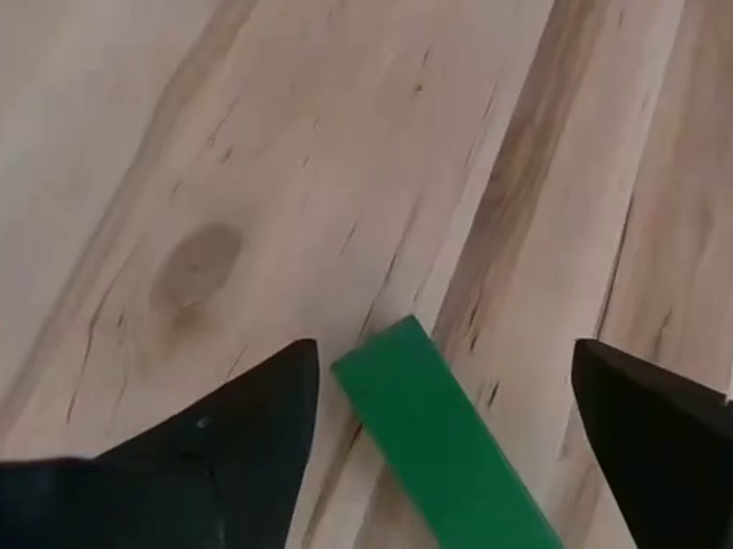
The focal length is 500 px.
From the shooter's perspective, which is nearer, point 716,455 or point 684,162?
point 716,455

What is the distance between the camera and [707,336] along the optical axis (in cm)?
14.1

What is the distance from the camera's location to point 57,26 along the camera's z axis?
15.4 centimetres

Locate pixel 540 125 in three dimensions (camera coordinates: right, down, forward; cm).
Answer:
(5.5, -4.7, 15.4)

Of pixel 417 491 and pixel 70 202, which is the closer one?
pixel 417 491

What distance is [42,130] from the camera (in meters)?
0.147

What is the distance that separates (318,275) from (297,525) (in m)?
0.064

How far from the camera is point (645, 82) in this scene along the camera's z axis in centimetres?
16.0

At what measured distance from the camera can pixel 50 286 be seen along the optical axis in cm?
13.7

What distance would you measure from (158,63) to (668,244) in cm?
16.3

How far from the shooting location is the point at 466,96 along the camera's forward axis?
0.155 meters

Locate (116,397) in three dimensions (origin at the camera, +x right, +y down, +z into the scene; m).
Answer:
(-0.062, 0.031, 0.131)

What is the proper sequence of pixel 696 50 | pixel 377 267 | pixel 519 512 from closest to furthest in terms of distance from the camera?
1. pixel 519 512
2. pixel 377 267
3. pixel 696 50

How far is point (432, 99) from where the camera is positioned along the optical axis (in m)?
0.155

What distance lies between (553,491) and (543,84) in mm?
123

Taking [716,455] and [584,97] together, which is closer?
[716,455]

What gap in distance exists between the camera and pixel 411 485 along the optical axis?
114 millimetres

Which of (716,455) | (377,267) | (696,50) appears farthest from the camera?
(696,50)

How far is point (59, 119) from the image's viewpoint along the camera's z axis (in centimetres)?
14.8

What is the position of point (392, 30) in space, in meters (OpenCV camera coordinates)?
(0.009, -0.078, 0.160)

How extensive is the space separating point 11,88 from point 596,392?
0.560 ft

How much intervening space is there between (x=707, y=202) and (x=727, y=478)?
0.397 ft
